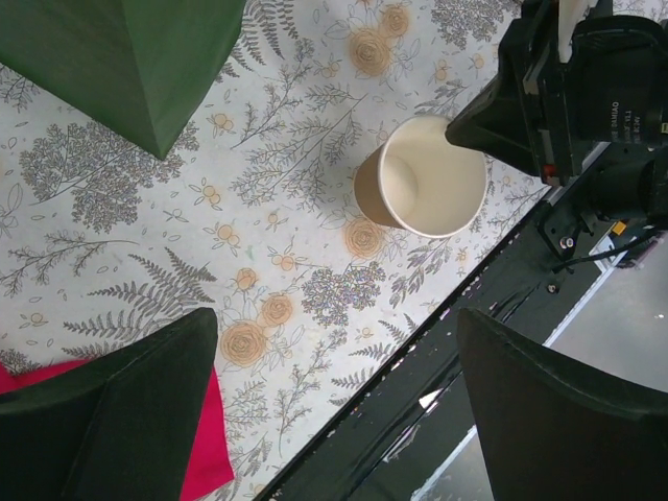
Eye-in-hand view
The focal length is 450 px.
Whether the tan paper cup at (422, 177) is to the gripper's right.
A) Yes
B) No
A
Question for the scene: gripper goes 10 cm ahead in its facing direction — is the tan paper cup at (422, 177) still beyond it?
A) No
B) Yes
B
